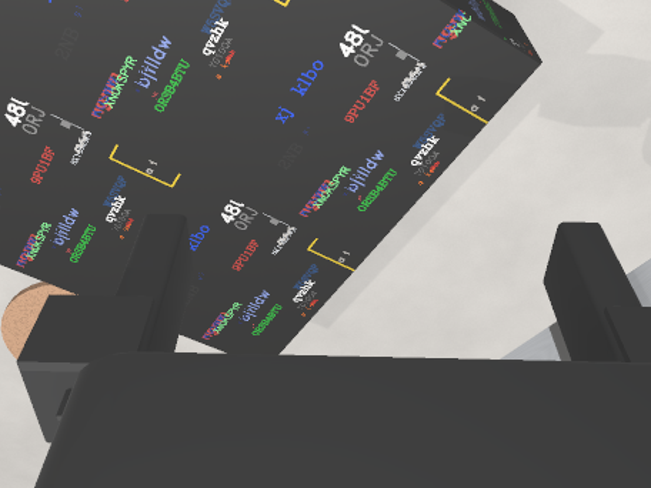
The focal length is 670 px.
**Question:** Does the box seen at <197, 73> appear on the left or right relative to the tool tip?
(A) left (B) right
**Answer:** (A)

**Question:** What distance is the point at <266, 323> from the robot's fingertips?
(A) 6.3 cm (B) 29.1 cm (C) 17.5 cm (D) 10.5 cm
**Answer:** (C)

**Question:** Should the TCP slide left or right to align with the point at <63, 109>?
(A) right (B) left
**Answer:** (B)

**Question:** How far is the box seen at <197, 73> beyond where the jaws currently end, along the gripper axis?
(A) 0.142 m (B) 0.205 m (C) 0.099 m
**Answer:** (C)

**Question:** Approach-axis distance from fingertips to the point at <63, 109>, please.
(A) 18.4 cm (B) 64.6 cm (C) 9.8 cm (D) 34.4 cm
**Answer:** (C)

